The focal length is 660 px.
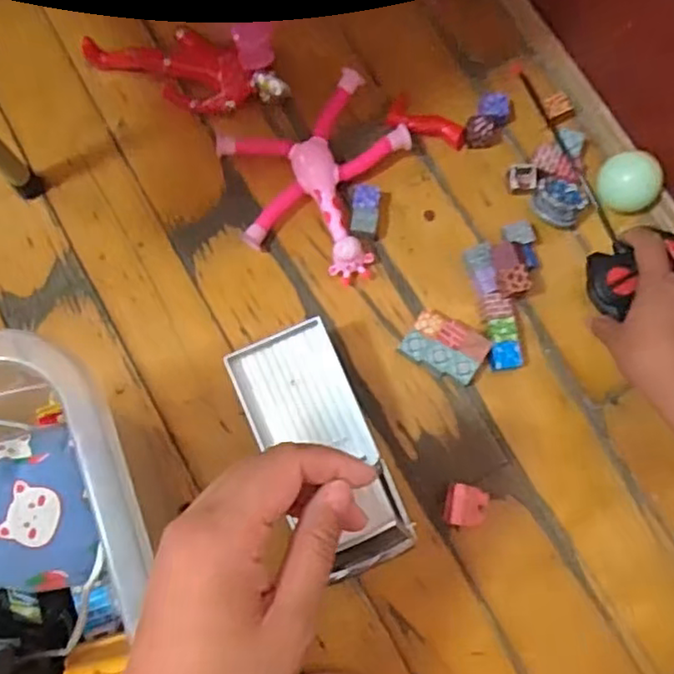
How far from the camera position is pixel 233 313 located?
1.806ft

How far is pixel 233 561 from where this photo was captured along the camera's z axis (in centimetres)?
24.0

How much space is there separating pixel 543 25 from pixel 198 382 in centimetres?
43.7

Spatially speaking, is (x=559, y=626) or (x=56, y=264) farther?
(x=56, y=264)

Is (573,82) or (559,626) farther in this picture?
(573,82)

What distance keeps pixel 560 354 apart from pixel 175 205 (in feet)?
1.15

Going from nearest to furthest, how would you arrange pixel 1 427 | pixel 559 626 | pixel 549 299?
pixel 1 427 < pixel 559 626 < pixel 549 299

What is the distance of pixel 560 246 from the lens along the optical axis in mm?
562

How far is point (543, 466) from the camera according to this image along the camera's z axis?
1.714ft

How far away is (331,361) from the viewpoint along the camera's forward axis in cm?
47.8

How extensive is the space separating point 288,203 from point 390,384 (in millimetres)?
173

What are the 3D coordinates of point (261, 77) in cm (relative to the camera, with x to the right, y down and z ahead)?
(-6.4, -22.2, 56.2)

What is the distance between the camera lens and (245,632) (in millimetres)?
238

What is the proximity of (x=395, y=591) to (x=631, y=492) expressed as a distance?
201 mm

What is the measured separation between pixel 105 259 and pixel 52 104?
161 millimetres

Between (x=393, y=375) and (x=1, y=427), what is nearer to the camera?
(x=1, y=427)

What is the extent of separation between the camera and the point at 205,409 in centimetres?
53.0

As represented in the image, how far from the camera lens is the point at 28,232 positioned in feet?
1.85

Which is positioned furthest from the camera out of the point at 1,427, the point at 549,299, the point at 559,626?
the point at 549,299

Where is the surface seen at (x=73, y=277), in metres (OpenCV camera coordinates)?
(-0.222, -0.050, 0.556)

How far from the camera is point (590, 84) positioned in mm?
582

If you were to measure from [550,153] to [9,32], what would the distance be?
50.5 cm

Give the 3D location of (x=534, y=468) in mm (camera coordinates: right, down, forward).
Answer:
(156, 104, 522)
